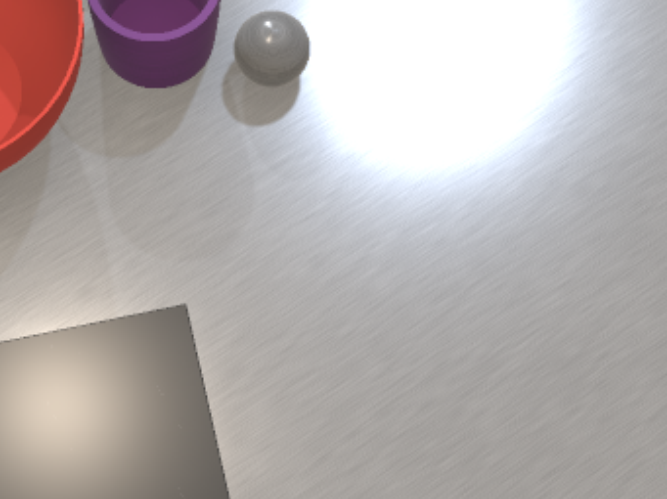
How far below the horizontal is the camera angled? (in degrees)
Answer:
roughly 70 degrees
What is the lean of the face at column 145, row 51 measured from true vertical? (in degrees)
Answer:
roughly 2 degrees
